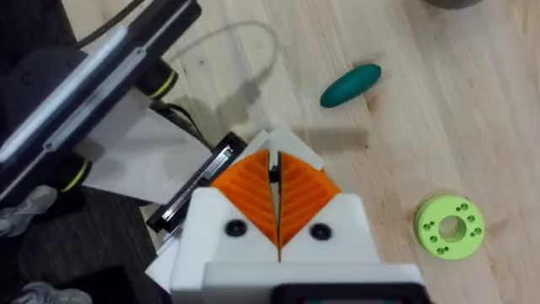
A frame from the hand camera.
3D dist point column 5, row 181 to the dark green vegetable seen at column 352, row 86 = 36.3 centimetres.
the dark green vegetable seen at column 352, row 86 z distance from camera = 40.6 centimetres.
line length point column 399, row 224 to point column 385, row 56 = 24.0 centimetres.
camera range to point column 399, row 224 = 44.4 centimetres.
